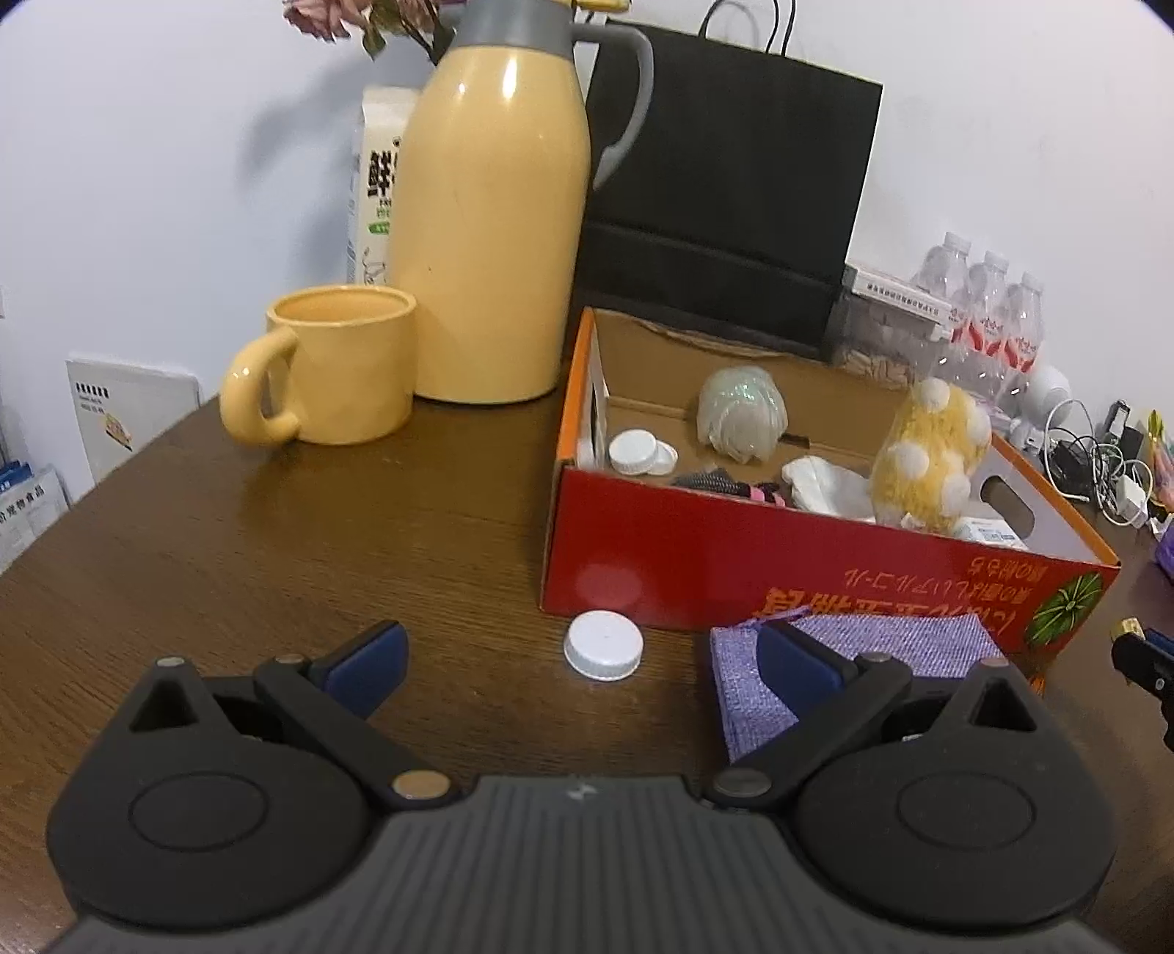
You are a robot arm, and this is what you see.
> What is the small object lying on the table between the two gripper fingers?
It is a round white cap with ridged sides.
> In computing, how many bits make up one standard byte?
Eight bits
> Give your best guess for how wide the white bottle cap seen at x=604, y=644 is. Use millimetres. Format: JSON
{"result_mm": 30}
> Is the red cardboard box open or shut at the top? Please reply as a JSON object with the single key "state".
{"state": "open"}
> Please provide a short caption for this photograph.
Robot gripper over a cluttered wooden table
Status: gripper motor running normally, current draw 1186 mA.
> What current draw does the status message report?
1186 mA
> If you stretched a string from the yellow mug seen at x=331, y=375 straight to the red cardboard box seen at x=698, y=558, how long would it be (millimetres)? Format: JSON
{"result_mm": 216}
